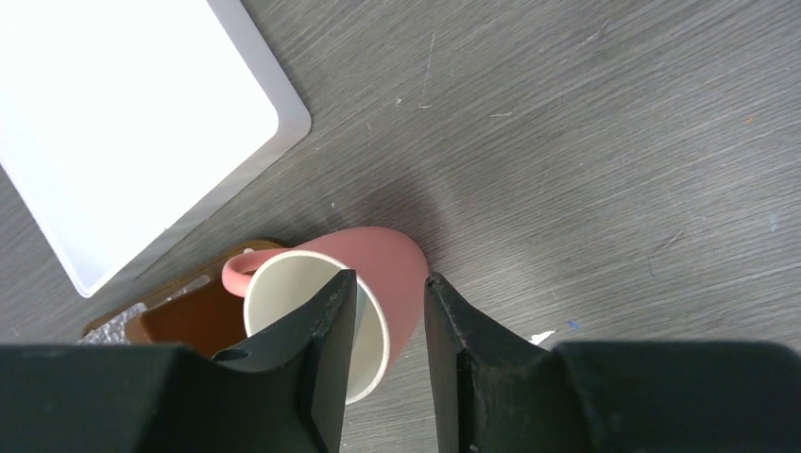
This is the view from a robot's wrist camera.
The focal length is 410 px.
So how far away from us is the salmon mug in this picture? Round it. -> 0.22 metres
